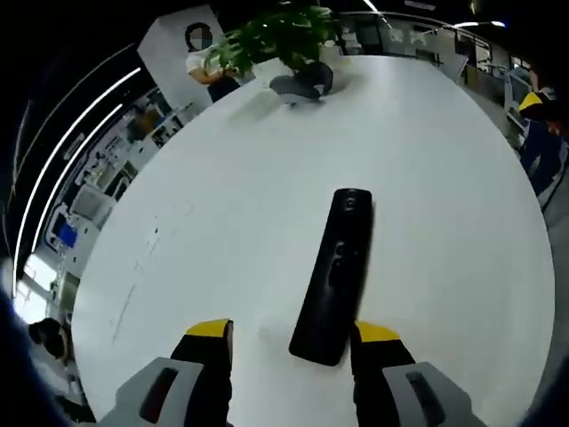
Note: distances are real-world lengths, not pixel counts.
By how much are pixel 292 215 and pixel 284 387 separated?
0.17m

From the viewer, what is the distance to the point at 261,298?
0.527 feet

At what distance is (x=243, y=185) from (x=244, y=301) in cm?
16.0

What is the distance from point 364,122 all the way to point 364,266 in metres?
0.25

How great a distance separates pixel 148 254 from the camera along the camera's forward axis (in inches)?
9.80

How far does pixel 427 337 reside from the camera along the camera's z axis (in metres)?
0.10

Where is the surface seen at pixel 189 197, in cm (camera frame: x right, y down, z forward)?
(-18.1, -5.3, 29.0)

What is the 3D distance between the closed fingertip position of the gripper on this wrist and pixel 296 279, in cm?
3.8

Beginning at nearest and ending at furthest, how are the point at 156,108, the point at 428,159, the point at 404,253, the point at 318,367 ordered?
the point at 318,367 → the point at 404,253 → the point at 428,159 → the point at 156,108

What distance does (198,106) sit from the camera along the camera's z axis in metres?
1.95

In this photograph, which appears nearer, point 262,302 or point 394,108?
point 262,302

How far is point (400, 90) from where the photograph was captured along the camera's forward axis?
320 mm

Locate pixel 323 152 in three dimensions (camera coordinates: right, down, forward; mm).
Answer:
(41, -104, 244)

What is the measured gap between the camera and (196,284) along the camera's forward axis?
0.620ft

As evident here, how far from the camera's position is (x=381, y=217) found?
168 mm

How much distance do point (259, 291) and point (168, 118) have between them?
2.79 meters

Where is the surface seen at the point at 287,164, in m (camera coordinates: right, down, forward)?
(-0.008, -0.088, 0.252)

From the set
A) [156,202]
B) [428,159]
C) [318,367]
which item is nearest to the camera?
[318,367]

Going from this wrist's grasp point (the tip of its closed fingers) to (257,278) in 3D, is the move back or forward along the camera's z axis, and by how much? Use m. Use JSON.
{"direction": "forward", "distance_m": 0.048}

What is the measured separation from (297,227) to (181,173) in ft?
1.10

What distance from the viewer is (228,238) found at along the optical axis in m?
0.21

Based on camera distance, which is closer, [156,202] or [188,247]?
[188,247]

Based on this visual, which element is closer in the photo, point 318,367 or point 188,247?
point 318,367

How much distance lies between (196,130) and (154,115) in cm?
225.9

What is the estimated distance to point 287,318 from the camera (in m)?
0.14

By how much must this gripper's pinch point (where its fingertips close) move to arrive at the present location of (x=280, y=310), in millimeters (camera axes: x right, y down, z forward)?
(-9, 20, 26)

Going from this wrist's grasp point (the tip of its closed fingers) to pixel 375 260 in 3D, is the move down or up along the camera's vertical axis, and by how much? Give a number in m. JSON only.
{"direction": "up", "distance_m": 0.023}
